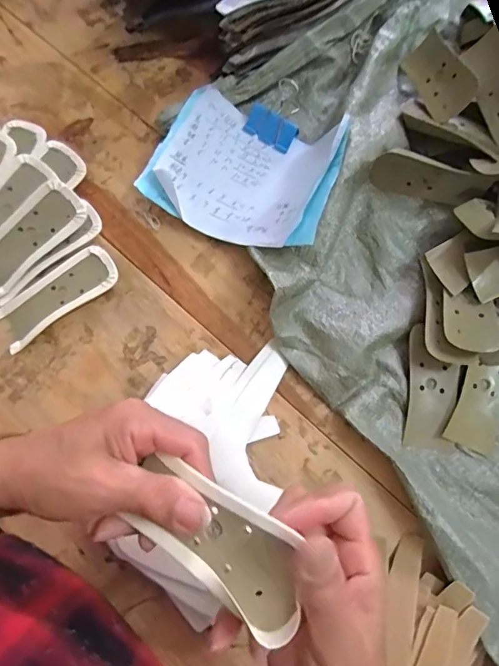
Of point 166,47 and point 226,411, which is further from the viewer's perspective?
point 166,47

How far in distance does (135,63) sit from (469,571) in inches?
22.72

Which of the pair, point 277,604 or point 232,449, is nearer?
point 277,604

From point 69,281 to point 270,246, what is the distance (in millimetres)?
189

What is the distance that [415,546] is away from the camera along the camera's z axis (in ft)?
1.148

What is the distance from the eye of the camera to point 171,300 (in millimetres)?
408

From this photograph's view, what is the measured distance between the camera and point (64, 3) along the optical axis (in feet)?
1.659

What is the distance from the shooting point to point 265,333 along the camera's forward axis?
1.311ft

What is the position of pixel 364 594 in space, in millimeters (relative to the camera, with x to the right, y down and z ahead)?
(57, 130, 218)

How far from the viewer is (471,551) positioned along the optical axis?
32.9 cm

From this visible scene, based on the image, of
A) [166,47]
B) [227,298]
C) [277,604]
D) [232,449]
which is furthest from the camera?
[166,47]

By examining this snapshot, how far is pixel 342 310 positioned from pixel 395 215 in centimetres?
10.7

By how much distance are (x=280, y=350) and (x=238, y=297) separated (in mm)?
64

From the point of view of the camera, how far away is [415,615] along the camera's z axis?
0.321 metres

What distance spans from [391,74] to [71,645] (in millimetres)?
550

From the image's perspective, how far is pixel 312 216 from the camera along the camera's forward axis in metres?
0.368

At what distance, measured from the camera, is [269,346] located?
15.50 inches

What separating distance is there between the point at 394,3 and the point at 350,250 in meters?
0.287

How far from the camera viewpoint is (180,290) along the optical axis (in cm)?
41.1

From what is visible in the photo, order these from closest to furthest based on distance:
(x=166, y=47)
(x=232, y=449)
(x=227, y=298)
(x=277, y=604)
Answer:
(x=277, y=604) → (x=232, y=449) → (x=227, y=298) → (x=166, y=47)

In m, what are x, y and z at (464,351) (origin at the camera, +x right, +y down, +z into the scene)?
(0.177, 0.015, 0.360)

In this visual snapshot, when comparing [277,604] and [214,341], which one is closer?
[277,604]

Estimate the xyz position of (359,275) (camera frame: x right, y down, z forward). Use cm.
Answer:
(10.4, -5.4, 41.2)
